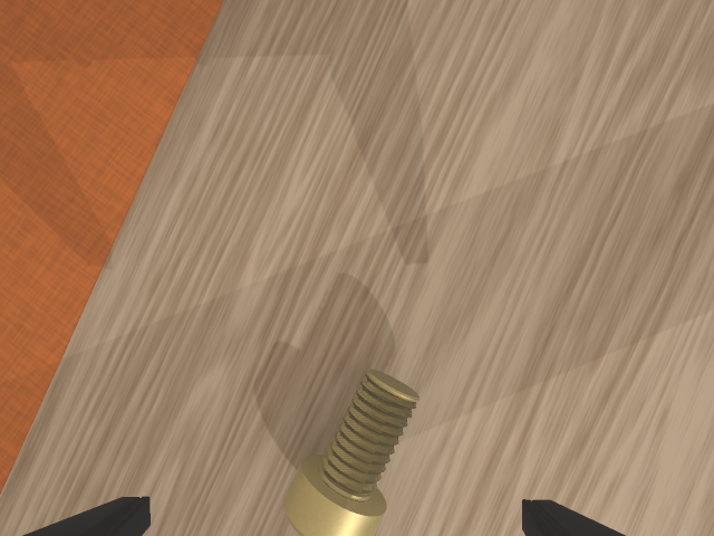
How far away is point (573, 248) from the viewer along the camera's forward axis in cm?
16.1

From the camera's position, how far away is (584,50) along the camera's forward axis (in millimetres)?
163

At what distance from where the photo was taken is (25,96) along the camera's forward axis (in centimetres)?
16.9

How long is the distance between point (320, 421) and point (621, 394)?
0.108 meters

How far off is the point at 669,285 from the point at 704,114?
0.207 ft

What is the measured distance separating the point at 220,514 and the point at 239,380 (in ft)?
0.159

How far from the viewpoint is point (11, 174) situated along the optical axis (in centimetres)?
16.8

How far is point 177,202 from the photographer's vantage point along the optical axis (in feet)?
0.543

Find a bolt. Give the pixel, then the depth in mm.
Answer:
[351,463], 137 mm

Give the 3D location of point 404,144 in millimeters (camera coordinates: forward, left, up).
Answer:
(164, -17, 45)

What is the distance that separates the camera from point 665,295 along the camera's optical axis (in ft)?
0.524

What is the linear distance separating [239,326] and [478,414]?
0.092 meters

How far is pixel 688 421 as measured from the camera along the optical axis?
158 mm

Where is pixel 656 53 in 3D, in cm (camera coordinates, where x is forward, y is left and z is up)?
(16.2, -10.9, 7.8)

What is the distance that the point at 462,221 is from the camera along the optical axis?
16.2 centimetres
